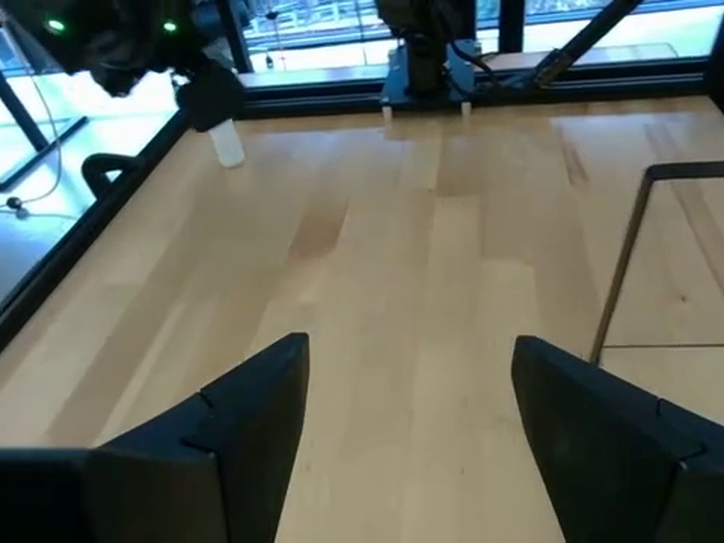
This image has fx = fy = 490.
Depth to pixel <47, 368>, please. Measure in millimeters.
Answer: Approximately 432 millimetres
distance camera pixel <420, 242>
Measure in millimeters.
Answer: Approximately 483 millimetres
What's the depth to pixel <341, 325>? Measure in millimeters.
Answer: Approximately 420 millimetres
